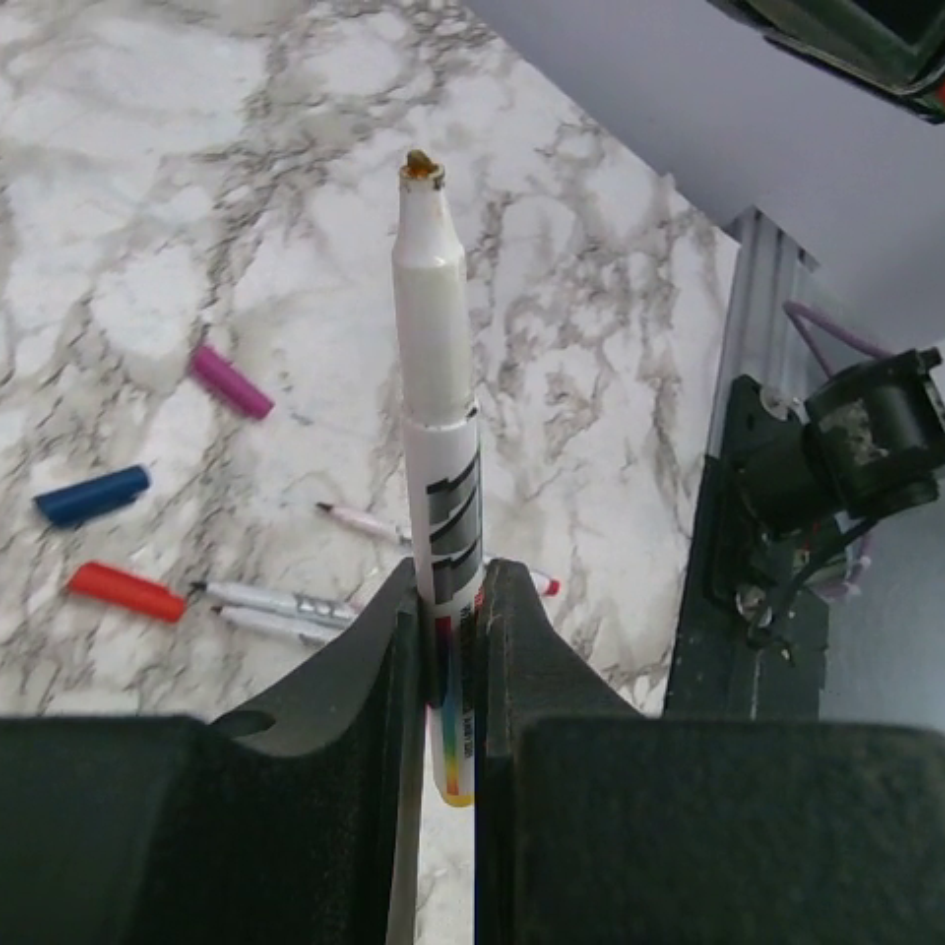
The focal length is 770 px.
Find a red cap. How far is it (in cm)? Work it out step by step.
Location: (103, 581)
Edges: (75, 574), (184, 607)
Size in pixels = √((184 - 75)² + (607 - 574)²) = 114 px
Physical size ≈ 4.1 cm
Distance from the camera = focal length · physical size / size in pixels = 770 · 4.1 / 114 = 27.7 cm
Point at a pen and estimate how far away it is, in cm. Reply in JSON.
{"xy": [432, 310], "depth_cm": 8.5}
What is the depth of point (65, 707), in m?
0.275
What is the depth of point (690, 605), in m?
0.471
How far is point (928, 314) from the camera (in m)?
0.738
